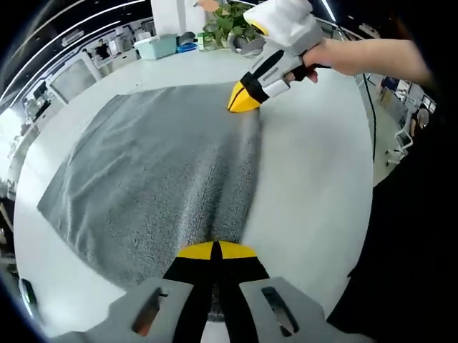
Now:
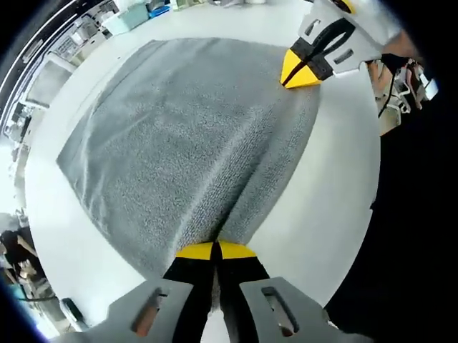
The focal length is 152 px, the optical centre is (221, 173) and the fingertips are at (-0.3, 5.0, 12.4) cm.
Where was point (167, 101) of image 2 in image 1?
[139, 139]
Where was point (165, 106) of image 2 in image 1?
[138, 143]
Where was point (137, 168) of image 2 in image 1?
[120, 196]
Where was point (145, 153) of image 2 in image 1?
[126, 183]
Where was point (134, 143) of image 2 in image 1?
[114, 177]
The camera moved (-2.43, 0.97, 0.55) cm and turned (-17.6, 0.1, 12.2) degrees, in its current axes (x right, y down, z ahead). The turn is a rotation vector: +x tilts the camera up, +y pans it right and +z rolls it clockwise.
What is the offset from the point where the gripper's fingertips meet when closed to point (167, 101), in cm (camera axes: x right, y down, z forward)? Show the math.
Same point in image 1: (139, 139)
Lens distortion: too large to triangulate
Estimated depth ~ 16.0 cm
Right of the camera ~ -6.5 cm
Down from the camera ~ -8.7 cm
Offset = (right, down, depth) - fingertips = (-6.5, -8.7, 16.0) - (-0.3, 5.0, 12.4) = (-6.2, -13.7, 3.6) cm
Between the fingers? no
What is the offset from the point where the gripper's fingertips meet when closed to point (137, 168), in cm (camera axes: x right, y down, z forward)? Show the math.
Same point in image 1: (120, 196)
Lens distortion: too large to triangulate
Estimated depth ~ 14.2 cm
Right of the camera ~ -8.8 cm
Down from the camera ~ -0.6 cm
Offset = (right, down, depth) - fingertips = (-8.8, -0.6, 14.2) - (-0.3, 5.0, 12.4) = (-8.5, -5.6, 1.8) cm
Between the fingers? no
